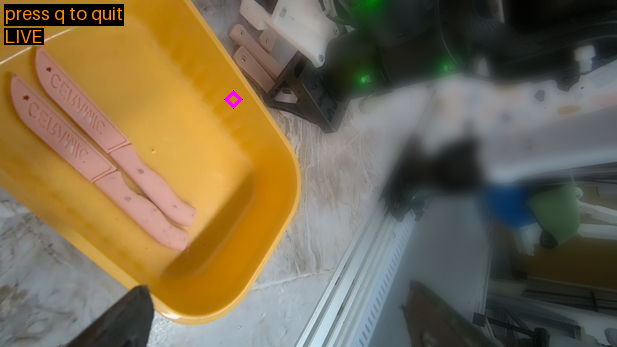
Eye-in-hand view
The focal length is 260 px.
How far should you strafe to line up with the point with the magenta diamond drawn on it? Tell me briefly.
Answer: Estimate: 4.3 centimetres left.
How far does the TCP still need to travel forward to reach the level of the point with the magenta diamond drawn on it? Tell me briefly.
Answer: 18.0 centimetres forward.
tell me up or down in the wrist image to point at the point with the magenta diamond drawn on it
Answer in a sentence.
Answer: Move up in the image.
